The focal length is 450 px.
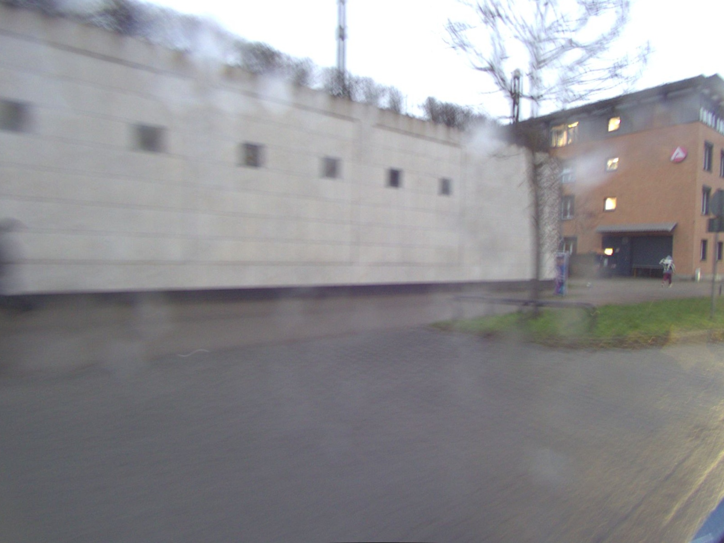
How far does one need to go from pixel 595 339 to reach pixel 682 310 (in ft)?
16.8

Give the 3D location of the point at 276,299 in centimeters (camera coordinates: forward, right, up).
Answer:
(1178, -221, -69)

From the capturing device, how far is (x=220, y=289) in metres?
11.4

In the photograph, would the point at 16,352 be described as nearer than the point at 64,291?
Yes

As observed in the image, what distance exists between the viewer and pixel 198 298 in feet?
36.5

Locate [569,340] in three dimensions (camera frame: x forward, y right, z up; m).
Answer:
(7.34, 3.45, -1.10)

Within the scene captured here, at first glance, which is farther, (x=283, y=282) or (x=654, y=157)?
(x=654, y=157)

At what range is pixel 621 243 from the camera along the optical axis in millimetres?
34901

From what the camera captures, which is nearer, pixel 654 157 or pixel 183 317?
pixel 183 317

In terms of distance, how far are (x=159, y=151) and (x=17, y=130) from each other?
98.6 inches

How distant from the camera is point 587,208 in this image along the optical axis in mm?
37022

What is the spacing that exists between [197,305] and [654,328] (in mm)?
9314

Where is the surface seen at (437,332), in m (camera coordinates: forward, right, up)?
(7.71, 1.31, -1.02)

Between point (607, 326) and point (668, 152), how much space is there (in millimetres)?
31619

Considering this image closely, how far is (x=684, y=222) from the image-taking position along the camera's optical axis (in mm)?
31209

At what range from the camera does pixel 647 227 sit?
32.4m

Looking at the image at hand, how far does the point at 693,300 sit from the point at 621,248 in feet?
79.5

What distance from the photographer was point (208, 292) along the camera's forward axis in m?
11.2

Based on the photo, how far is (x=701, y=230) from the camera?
3079 cm

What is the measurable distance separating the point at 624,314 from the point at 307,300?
7530 millimetres

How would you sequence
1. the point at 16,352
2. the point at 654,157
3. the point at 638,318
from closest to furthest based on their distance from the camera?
the point at 16,352, the point at 638,318, the point at 654,157

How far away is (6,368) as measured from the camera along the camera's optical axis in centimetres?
905

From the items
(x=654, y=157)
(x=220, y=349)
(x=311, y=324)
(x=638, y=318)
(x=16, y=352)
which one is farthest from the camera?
(x=654, y=157)
